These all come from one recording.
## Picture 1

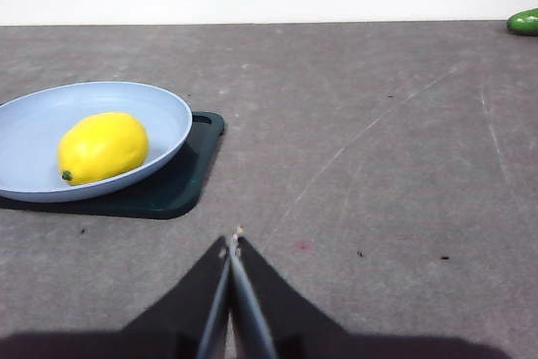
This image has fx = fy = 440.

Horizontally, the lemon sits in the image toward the left.
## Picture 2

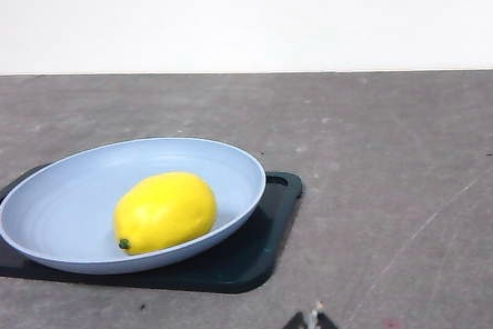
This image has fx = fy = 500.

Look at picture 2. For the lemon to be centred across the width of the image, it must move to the right.
